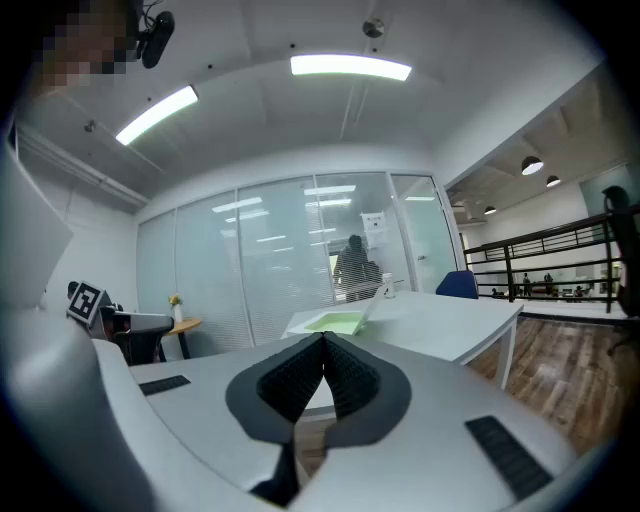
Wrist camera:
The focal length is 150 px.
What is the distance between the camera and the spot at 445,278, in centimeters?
120.8 centimeters, roughly.
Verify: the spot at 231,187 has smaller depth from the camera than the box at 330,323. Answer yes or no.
No
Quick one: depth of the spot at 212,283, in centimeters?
Somewhere near 161.3 centimeters.
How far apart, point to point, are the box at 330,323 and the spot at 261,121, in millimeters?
2909 millimeters or so.
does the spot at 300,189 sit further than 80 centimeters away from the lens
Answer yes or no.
Yes
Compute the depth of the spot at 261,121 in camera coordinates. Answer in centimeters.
Around 184.7 centimeters.
